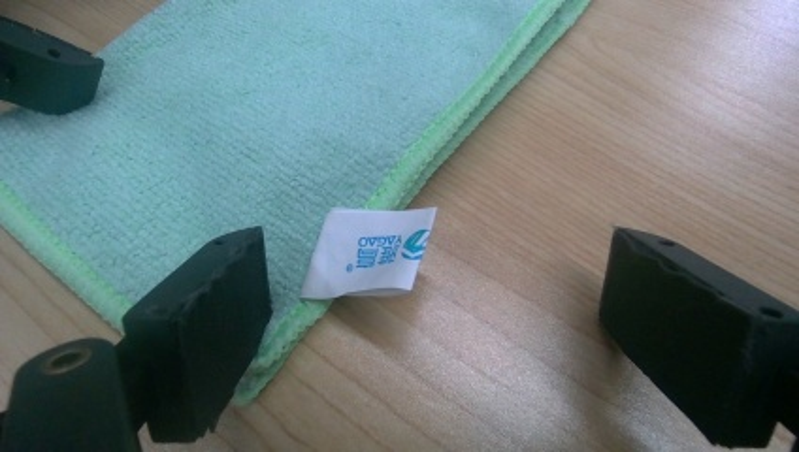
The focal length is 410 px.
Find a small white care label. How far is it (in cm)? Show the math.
Location: (374, 240)
Edges: (312, 254), (422, 252)
Apparent span = sqrt((422 - 312)^2 + (254 - 252)^2) = 110 px
Physical span ≈ 2.4 cm
Depth = focal length * physical span / apparent span = 410 * 2.4 / 110 = 8.9 cm
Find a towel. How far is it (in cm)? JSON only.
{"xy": [281, 108], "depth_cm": 12.5}
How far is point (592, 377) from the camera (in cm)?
9.4
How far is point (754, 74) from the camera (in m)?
0.139
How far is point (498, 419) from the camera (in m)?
0.090
